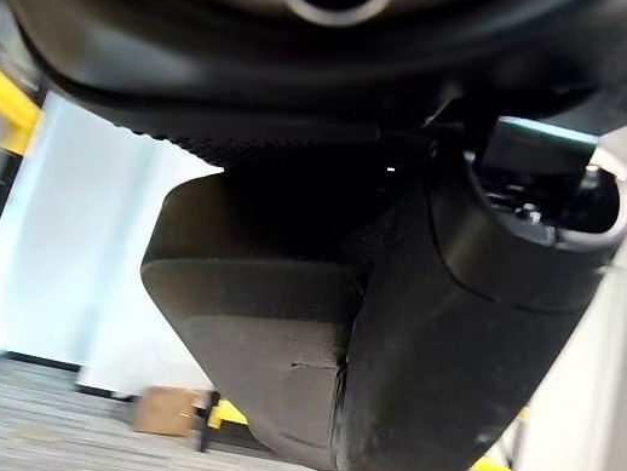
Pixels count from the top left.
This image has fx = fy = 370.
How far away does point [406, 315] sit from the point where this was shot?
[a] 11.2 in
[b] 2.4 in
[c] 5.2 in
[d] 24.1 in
[b] 2.4 in
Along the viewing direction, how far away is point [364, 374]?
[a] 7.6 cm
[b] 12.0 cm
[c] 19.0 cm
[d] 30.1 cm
[a] 7.6 cm
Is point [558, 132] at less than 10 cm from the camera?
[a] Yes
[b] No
[a] Yes
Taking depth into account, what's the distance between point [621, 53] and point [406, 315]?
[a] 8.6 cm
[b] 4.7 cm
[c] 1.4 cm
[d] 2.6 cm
[b] 4.7 cm
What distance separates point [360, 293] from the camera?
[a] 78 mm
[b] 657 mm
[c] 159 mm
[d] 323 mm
[a] 78 mm
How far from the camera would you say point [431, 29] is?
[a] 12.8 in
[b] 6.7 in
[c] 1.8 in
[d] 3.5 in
[c] 1.8 in
